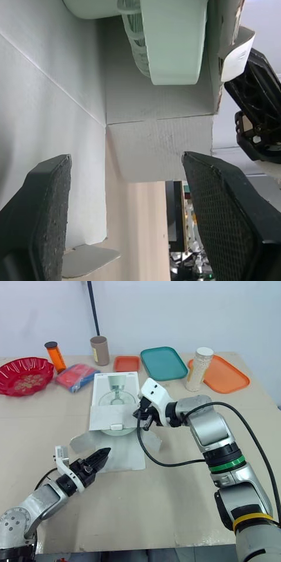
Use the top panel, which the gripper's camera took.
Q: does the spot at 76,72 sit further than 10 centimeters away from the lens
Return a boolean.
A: true
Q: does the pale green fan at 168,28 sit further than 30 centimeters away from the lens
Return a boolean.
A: false
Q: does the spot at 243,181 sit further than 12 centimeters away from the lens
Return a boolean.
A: false
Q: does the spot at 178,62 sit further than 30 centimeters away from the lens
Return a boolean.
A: false
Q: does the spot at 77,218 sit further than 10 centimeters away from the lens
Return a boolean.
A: true
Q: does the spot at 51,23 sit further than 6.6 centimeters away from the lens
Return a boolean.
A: true
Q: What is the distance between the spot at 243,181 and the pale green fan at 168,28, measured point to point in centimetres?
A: 7.3
